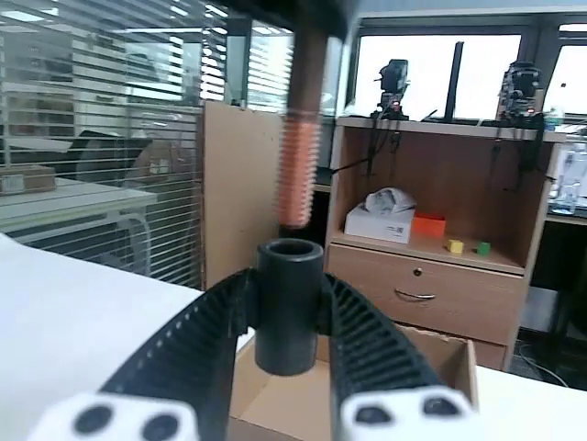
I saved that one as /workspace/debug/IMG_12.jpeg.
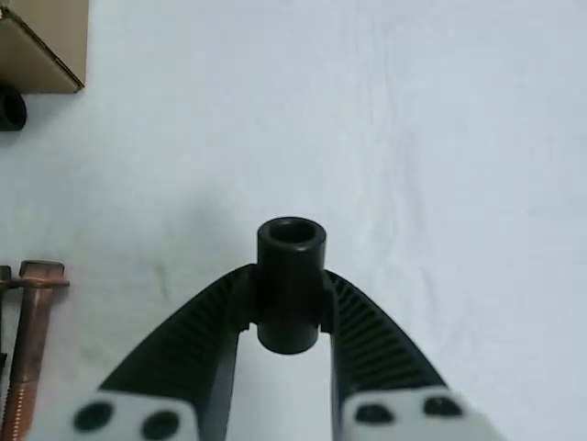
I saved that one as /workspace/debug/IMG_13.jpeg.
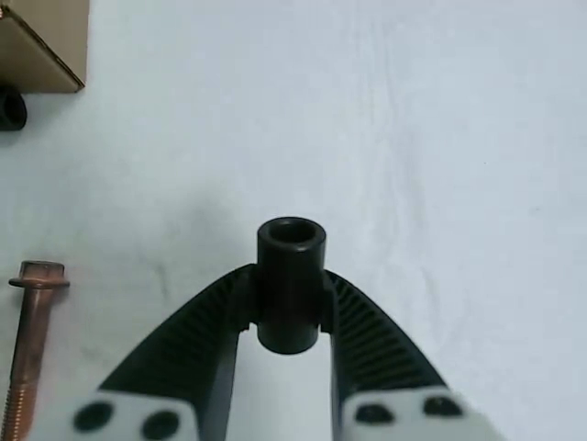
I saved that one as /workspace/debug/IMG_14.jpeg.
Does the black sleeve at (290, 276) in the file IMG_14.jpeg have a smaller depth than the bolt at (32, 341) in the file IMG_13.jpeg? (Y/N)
Y
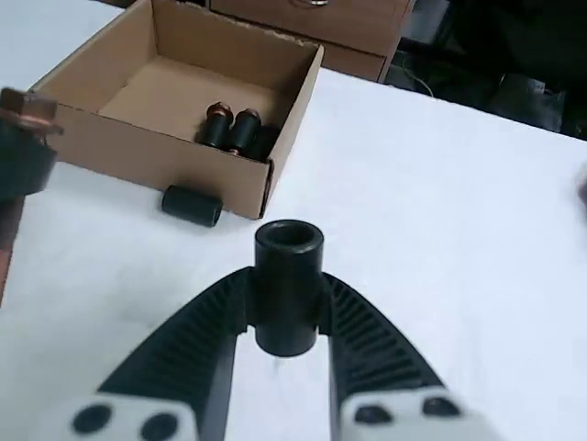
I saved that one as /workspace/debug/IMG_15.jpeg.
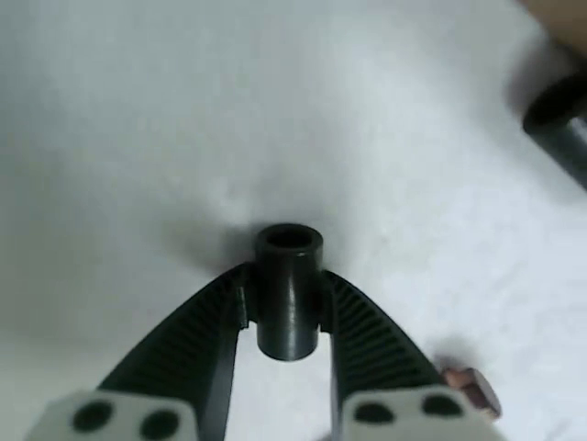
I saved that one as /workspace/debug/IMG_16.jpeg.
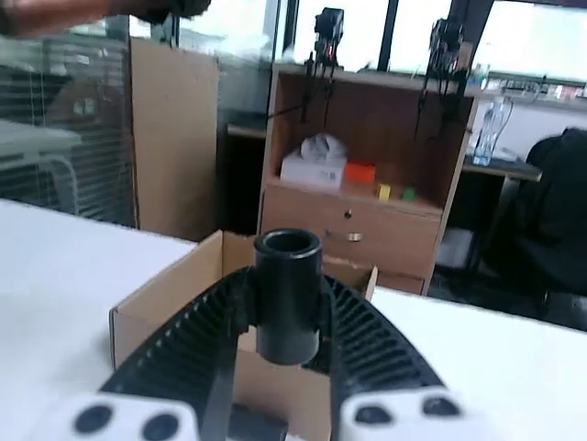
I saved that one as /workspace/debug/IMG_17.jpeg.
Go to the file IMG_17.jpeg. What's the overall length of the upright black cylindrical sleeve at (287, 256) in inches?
1.8
